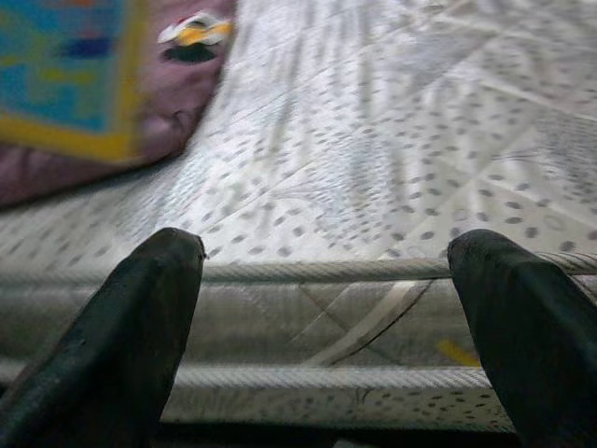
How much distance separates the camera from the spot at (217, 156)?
It's roughly 30.8 cm from the lens.
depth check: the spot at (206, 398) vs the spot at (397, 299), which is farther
The spot at (206, 398) is further.
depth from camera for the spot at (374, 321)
Somewhere near 21.7 cm.
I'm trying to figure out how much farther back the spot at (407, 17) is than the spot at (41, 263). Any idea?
17.7 cm behind.
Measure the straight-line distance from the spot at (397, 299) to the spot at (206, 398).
About 16.8 cm.
